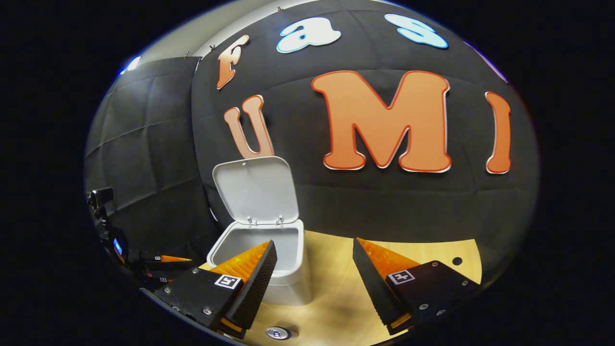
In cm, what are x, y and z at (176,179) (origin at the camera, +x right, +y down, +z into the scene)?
(-73.7, 1.7, 63.1)

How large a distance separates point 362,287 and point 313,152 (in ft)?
1.71

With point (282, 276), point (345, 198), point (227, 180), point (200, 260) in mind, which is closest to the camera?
point (282, 276)

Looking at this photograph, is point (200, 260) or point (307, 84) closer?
point (307, 84)

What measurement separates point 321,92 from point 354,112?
10.6 centimetres

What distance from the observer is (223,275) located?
0.07 m

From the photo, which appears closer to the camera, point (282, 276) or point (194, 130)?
point (282, 276)

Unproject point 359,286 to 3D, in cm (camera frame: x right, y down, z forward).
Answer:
(16.8, 40.5, 36.9)

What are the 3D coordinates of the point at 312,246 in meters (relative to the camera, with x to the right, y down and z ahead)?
(0.015, 0.333, 0.602)

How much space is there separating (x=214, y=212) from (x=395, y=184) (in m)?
0.99

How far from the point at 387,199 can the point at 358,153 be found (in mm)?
180

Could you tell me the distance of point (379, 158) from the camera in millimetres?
361

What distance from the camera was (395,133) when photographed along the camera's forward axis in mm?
313

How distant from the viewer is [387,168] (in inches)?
14.46

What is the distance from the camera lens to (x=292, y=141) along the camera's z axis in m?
0.46

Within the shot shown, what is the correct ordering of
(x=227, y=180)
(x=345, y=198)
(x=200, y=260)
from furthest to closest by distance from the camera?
(x=200, y=260)
(x=345, y=198)
(x=227, y=180)

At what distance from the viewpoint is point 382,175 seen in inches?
15.01

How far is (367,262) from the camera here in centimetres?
9.9

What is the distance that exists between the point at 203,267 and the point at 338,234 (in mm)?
648

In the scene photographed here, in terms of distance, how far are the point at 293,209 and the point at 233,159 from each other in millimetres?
465

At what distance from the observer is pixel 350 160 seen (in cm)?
40.4

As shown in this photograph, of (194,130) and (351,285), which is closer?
(351,285)

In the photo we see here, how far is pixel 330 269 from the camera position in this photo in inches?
18.33
